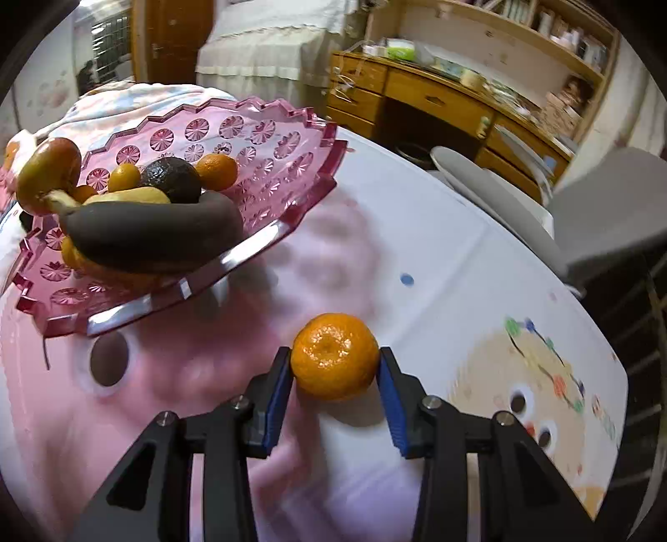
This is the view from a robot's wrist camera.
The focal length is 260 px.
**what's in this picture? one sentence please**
a black two-fingered gripper is at a small orange citrus fruit on a table with a cartoon-print cover, with a pink glass bowl of fruit nearby.

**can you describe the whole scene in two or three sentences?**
a gripper with black fingers reaches over a white table covered in colorful cartoon prints, with a small orange citrus fruit between its tips. to the left is a pink glass bowl holding a dark banana, an avocado and other fruit. behind the table there's a grey chair and a wooden desk with shelves above it.

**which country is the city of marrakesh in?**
marrakesh is in morocco.

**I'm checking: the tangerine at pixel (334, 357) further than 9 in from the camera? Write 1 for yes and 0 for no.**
0

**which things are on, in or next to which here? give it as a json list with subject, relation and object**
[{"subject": "pink glass bowl", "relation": "on", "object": "table"}, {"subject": "dark banana", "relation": "in", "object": "pink glass bowl"}, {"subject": "avocado", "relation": "in", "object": "pink glass bowl"}, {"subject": "grey chair", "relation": "next to", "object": "table"}]

